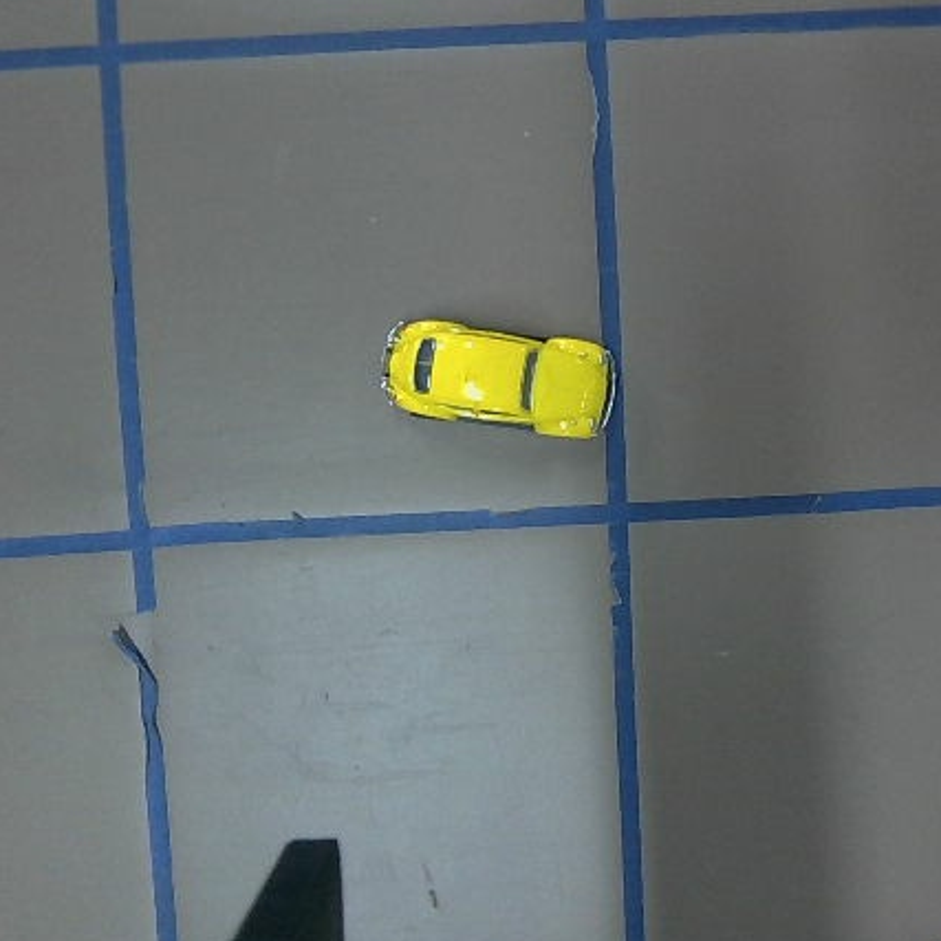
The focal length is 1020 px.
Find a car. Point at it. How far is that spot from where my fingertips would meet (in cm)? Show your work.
Where the fingertips would meet: at (644, 863), depth ≈ 16.0 cm
Car: at (450, 371), depth ≈ 47.7 cm
Forward = object depth - fingertip depth = 47.7 - 16.0 = 31.7 cm
Right of the fingertips ≈ -6.7 cm
Down from the fingertips ≈ -11.5 cm
Straight-line distance = √(forward² + right² + down²) = √(31.7² + (-6.7)² + (-11.5)²) = 34.4 cm
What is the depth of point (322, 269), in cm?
50.7
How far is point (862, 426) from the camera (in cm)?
51.3
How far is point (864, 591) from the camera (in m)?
0.518
